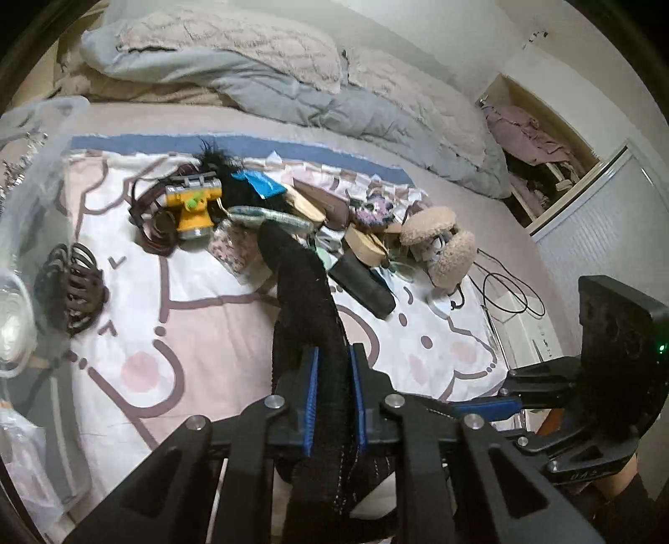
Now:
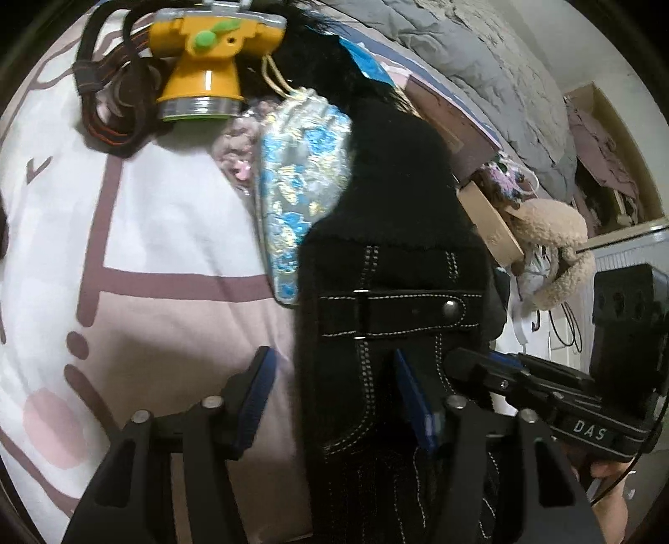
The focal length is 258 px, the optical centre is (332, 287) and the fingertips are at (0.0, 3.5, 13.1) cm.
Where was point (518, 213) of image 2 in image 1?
[393, 230]
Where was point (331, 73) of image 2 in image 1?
[247, 197]
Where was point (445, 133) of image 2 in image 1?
[323, 204]
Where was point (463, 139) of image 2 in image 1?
[329, 204]
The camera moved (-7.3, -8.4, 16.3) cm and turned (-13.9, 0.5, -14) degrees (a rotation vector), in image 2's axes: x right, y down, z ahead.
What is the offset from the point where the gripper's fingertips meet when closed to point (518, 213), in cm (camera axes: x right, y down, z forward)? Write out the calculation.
Same point in image 1: (393, 230)
Lens distortion: too large to triangulate
Depth by eye ~ 22.4 cm
Right of the camera ~ 20.8 cm
Down from the camera ~ -8.2 cm
Offset = (right, down, depth) - fingertips = (20.8, -8.2, 22.4) - (0.0, 3.5, 13.1) = (20.8, -11.7, 9.3) cm
If I closed now, would that point be between the fingertips? no
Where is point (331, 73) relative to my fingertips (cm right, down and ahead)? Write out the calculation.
Same point in image 1: (247, 197)
Lens distortion: too large to triangulate
Depth by eye ~ 11.9 cm
Right of the camera ~ 0.0 cm
Down from the camera ~ -13.3 cm
Offset = (right, down, depth) - fingertips = (0.0, -13.3, 11.9) - (0.0, 3.5, 13.1) = (0.0, -16.8, -1.2) cm
If I closed now, would that point be between the fingertips? no
